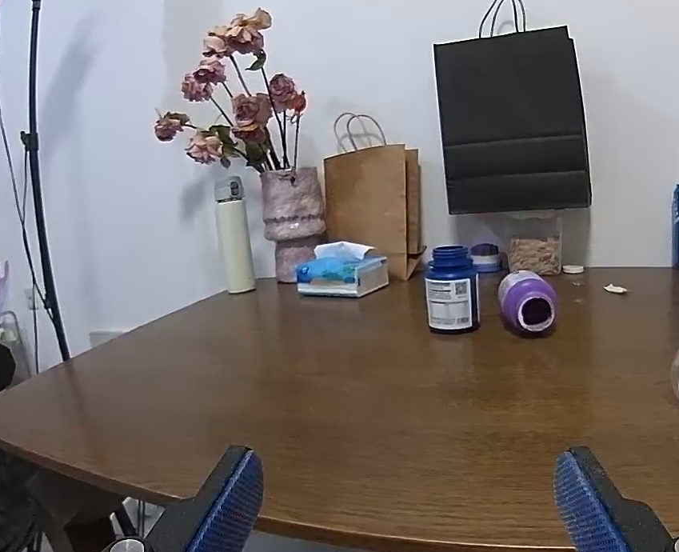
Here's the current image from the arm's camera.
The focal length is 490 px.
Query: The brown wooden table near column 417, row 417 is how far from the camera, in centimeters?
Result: 37.3 cm or so.
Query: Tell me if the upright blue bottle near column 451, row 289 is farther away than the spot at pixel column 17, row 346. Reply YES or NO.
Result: NO
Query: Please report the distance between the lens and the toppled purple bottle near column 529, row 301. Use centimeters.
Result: It's roughly 52.1 cm from the lens.
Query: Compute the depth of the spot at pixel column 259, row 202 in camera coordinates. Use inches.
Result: That's 44.2 in.
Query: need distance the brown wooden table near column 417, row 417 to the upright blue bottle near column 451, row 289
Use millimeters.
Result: Estimated: 224 mm.
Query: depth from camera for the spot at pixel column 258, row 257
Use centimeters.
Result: The camera is 116.0 cm from the spot at pixel column 258, row 257.
